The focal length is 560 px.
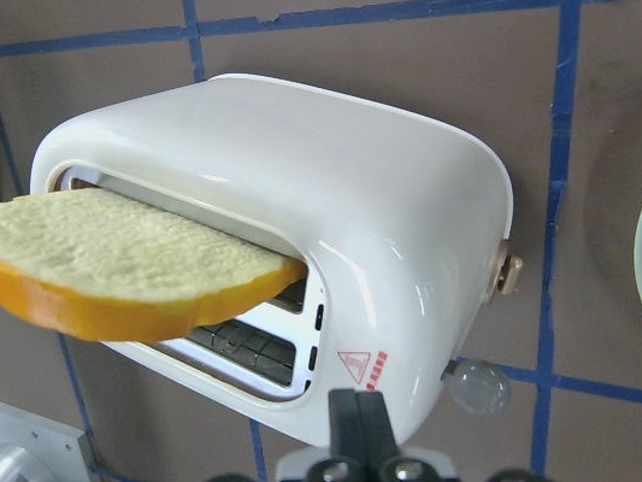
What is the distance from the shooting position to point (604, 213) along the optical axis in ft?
1.05

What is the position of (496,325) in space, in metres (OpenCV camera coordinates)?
(0.118, 0.057, 0.376)

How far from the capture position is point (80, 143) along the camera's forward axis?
10.07 inches

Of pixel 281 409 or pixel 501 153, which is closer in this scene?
pixel 281 409

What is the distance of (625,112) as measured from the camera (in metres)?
0.29

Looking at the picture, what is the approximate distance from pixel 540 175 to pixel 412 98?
8.9 cm

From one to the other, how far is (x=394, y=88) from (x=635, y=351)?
218 mm

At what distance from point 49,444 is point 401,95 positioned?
610 mm

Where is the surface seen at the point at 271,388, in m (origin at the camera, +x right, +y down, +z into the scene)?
(-0.023, 0.069, 0.264)

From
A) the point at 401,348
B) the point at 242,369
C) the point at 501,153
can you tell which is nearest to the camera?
the point at 401,348

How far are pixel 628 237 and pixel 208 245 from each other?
0.788 feet

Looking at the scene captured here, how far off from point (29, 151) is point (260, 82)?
10.98 inches

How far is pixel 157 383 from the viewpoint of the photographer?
1.867 feet

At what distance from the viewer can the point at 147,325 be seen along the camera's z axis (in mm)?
174

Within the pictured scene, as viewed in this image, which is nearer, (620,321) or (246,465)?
(620,321)

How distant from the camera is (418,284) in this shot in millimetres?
211

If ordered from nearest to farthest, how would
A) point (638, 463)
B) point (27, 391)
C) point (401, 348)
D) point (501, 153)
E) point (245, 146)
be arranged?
point (401, 348), point (245, 146), point (501, 153), point (638, 463), point (27, 391)

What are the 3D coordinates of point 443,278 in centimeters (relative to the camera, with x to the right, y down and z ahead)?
(4.8, 1.5, 21.9)

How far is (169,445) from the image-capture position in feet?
1.96

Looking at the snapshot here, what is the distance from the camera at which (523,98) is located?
0.31m

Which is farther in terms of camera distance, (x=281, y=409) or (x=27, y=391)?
(x=27, y=391)

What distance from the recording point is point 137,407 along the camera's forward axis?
0.60 m
